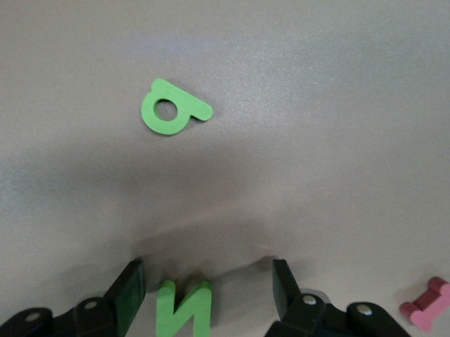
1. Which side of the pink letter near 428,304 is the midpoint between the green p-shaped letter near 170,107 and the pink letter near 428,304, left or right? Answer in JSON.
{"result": "left"}
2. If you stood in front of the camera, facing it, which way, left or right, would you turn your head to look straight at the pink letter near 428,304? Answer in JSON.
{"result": "left"}
